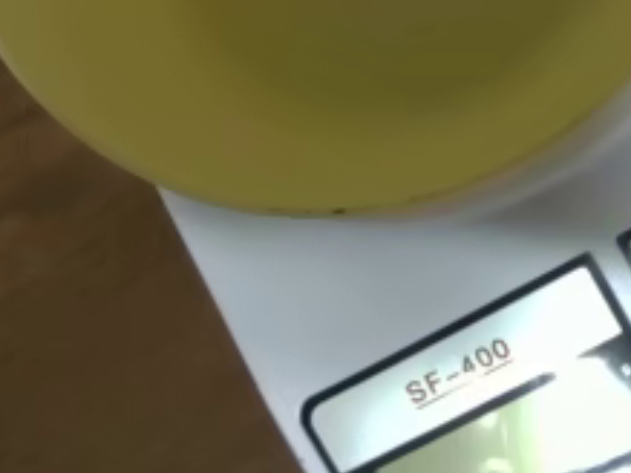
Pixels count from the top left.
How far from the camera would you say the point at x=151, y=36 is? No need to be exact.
The depth is 16 centimeters.
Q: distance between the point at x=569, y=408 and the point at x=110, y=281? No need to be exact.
Approximately 11 centimeters.
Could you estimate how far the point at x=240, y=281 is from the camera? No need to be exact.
The point at x=240, y=281 sits about 20 centimeters away.
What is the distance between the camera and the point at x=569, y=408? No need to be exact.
About 18 centimeters from the camera.
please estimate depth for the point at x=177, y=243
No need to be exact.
Somewhere near 22 centimeters.
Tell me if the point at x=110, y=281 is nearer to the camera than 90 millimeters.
no
